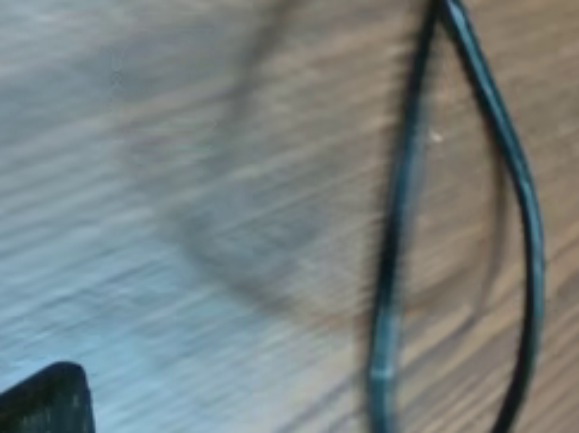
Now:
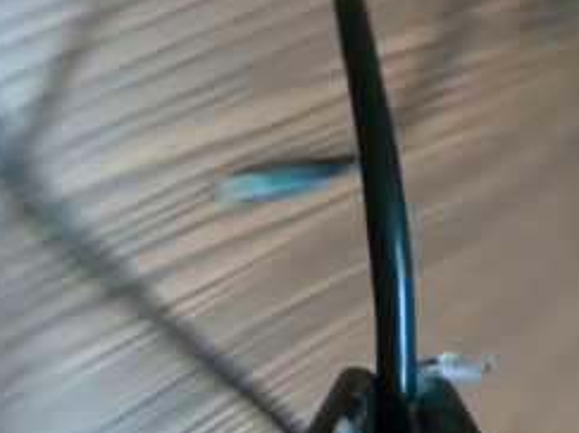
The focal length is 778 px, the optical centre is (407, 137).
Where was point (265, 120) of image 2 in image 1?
out of view
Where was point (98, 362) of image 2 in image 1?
out of view
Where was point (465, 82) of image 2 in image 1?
out of view
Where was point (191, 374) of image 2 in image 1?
out of view
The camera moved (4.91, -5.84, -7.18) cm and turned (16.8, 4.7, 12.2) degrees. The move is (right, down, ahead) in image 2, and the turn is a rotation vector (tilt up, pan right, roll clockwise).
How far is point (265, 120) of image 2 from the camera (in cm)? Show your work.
Match in image 1: out of view, so can't triangulate
Depth by eye ≈ 26.3 cm
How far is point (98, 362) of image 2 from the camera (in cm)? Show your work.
Match in image 1: out of view, so can't triangulate
Depth by eye ≈ 22.2 cm
